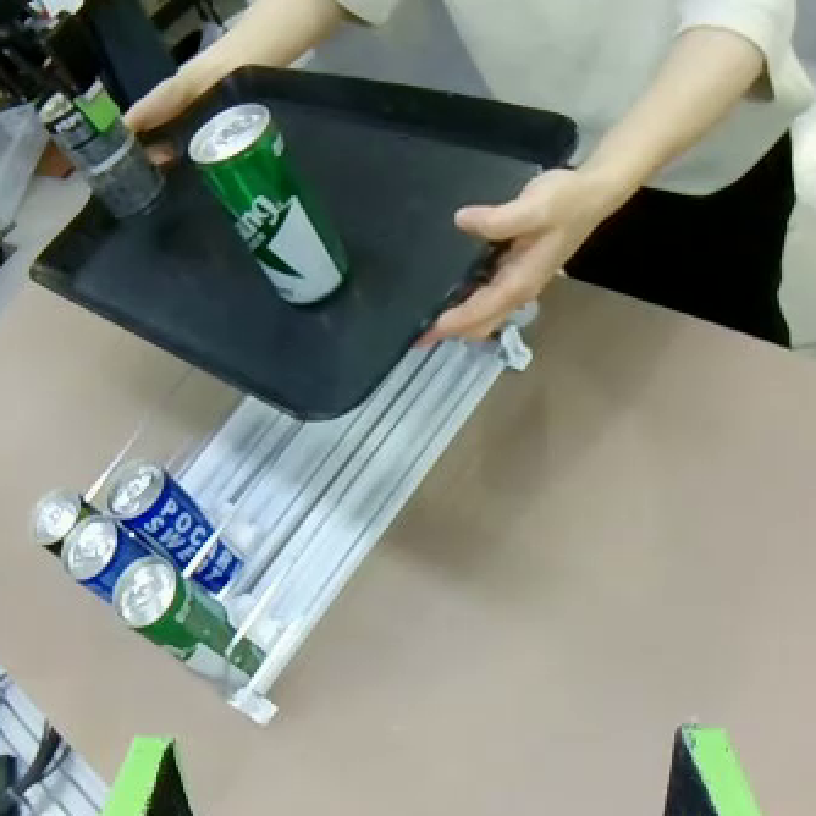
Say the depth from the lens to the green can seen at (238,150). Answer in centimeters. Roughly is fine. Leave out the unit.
51

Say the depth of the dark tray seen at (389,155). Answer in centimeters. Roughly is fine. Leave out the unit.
67

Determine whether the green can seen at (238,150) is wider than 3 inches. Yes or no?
no

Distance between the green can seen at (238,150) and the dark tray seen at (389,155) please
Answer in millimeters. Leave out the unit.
184

